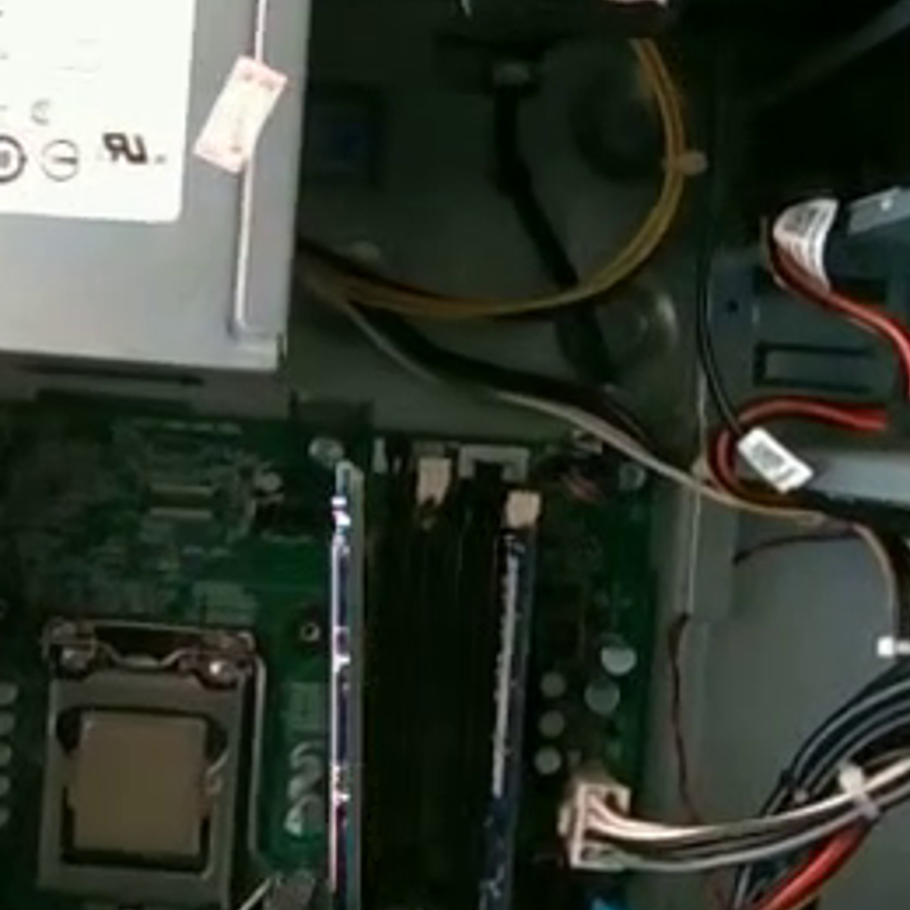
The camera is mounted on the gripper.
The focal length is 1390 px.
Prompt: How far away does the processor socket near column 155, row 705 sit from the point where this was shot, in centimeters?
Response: 32.8 cm

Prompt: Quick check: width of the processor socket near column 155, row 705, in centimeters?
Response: 4.8 cm

